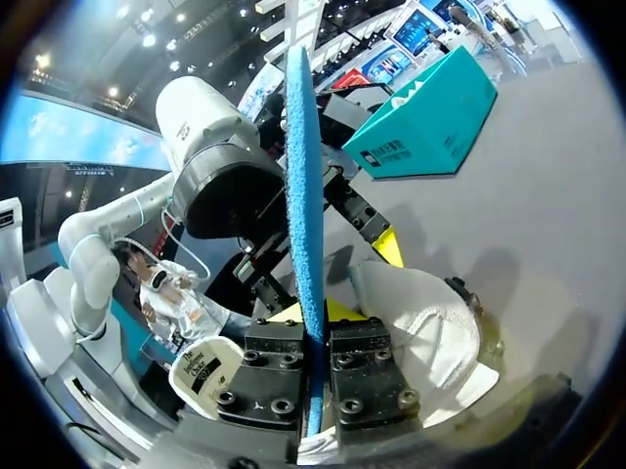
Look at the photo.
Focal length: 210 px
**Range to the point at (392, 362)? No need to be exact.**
Approximately 6 cm.

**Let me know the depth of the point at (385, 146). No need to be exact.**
Approximately 39 cm.

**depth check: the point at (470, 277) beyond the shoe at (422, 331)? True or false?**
True.

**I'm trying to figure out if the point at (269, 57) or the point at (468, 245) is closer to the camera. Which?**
The point at (468, 245).

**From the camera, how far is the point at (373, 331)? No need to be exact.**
Approximately 8 cm.

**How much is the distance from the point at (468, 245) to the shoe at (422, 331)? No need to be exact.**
Approximately 15 cm.

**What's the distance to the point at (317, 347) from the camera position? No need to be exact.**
Approximately 8 cm.

